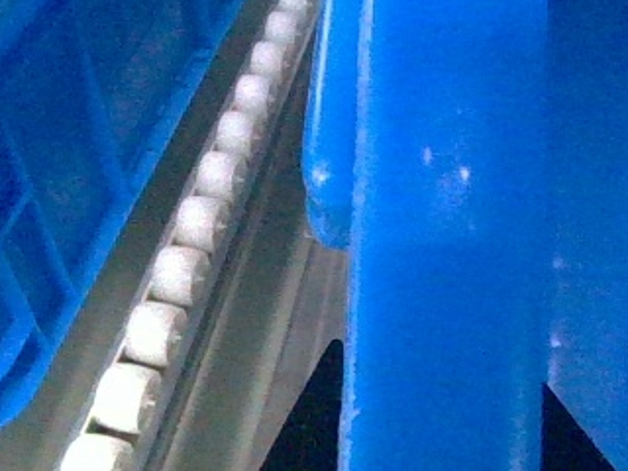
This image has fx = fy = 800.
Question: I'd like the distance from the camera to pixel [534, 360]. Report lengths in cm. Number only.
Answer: 7

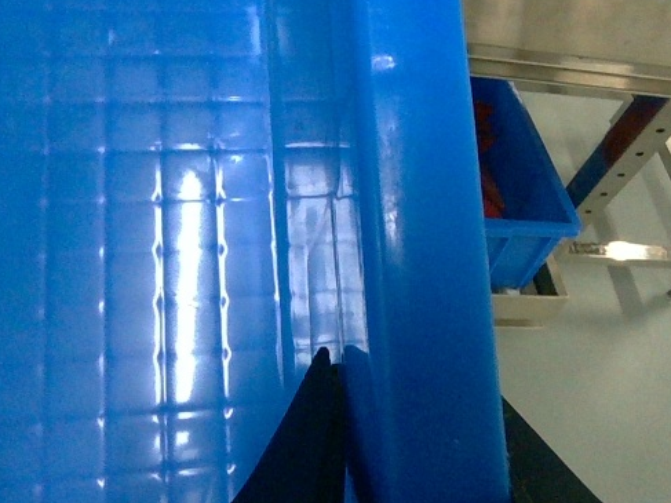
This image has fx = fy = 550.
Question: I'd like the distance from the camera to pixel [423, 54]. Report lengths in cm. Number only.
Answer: 7

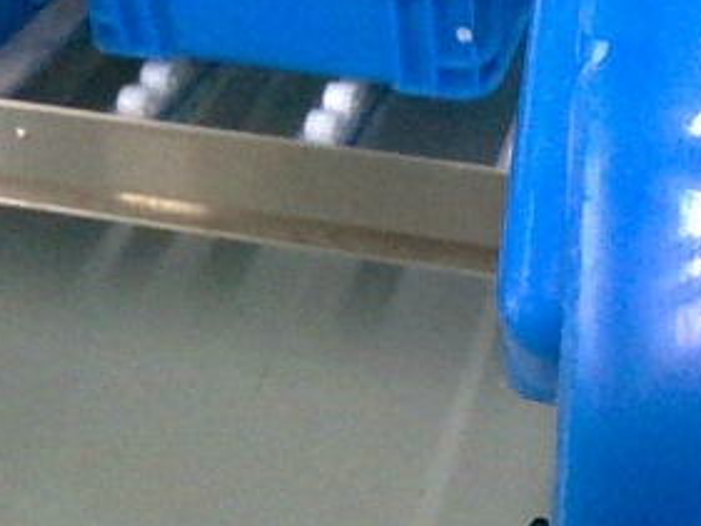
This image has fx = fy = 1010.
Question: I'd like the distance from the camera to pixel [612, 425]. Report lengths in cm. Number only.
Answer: 6

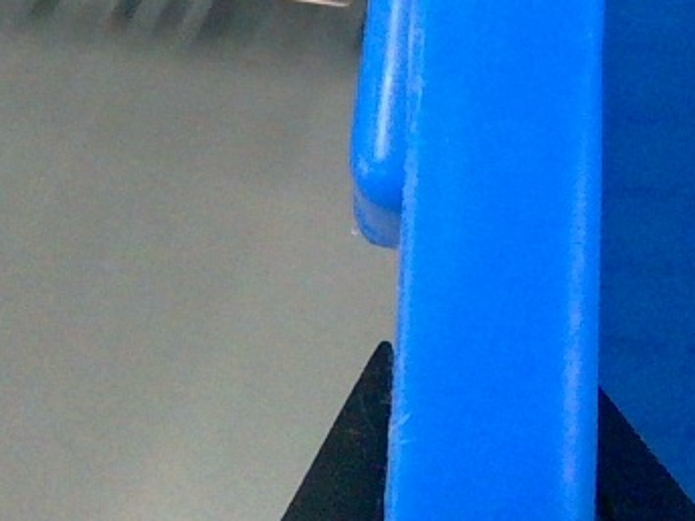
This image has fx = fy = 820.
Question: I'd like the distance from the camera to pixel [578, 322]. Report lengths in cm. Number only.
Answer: 6

